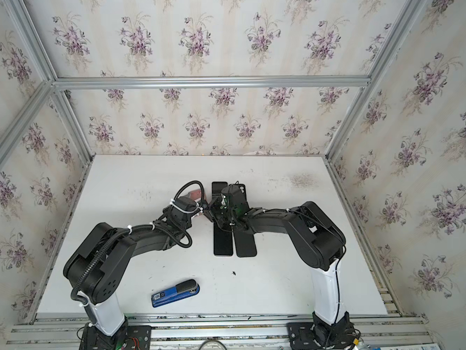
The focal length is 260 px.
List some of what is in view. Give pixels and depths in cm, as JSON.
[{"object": "blue black stapler", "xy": [190, 287], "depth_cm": 79.1}, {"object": "aluminium mounting rail", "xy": [242, 334], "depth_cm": 75.8}]
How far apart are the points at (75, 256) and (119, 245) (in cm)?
8.5
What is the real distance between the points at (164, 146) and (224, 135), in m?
0.293
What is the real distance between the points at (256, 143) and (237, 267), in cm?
61.8
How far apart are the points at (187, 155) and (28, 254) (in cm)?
75.2
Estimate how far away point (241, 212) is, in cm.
81.9
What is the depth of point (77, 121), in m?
1.109
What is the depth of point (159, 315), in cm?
80.5
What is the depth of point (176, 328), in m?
0.773
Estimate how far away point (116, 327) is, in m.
0.620
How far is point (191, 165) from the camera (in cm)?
123.0
